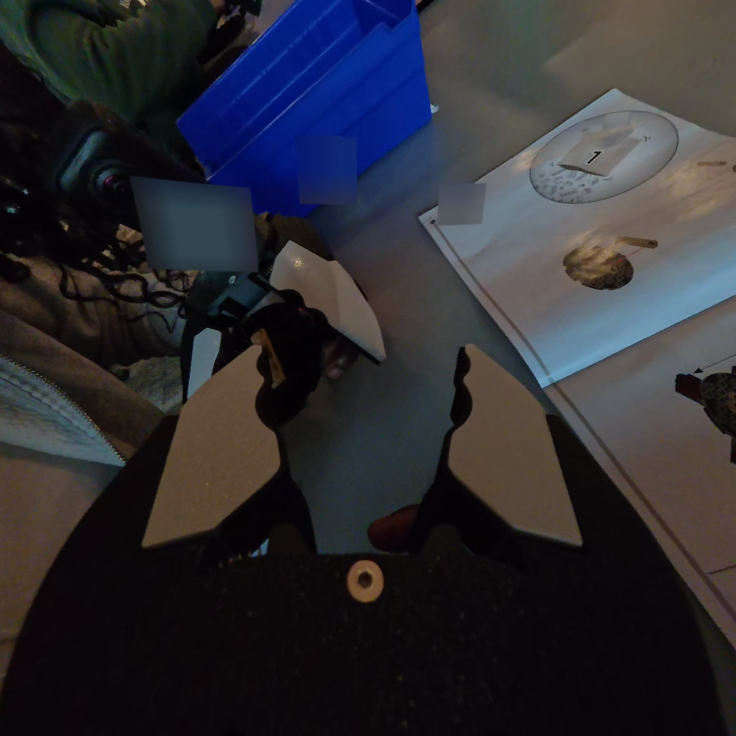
**Question:** How much distance separates the camera from point (15, 514)? Use metres. No need to be exact.
**Answer:** 0.18

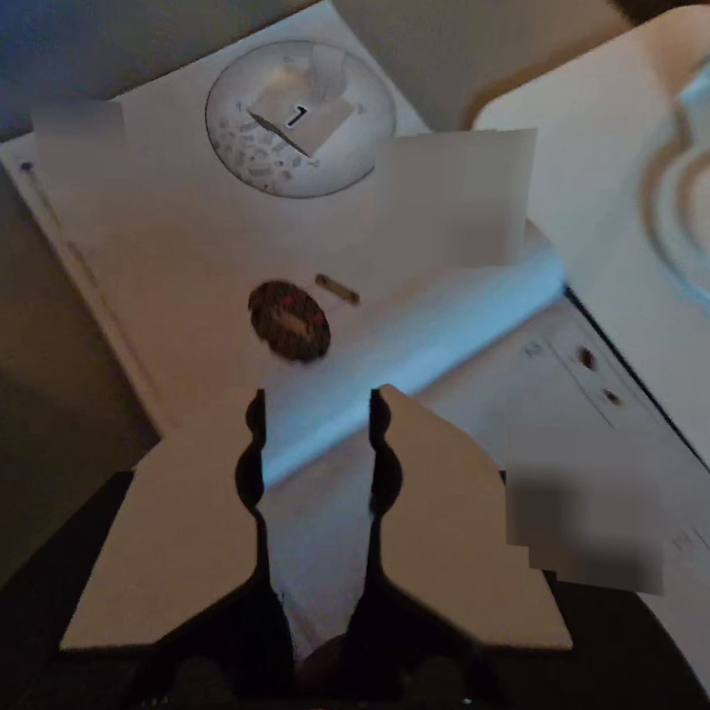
**Question:** How much distance separates the camera from point (488, 613)? Use metres. No need to be exact.
**Answer:** 0.06

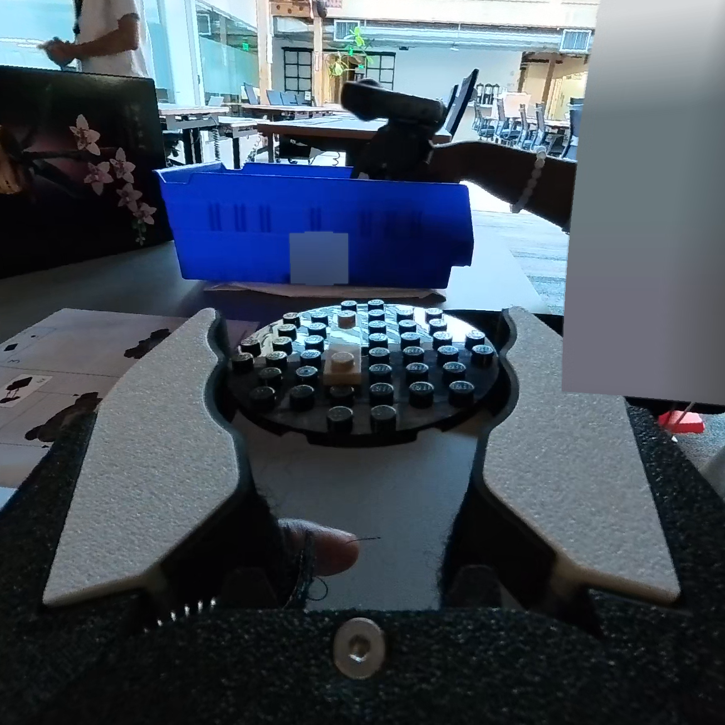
**Question:** How much distance separates the camera from point (711, 500)? Use metres. No need to be exact.
**Answer:** 0.07

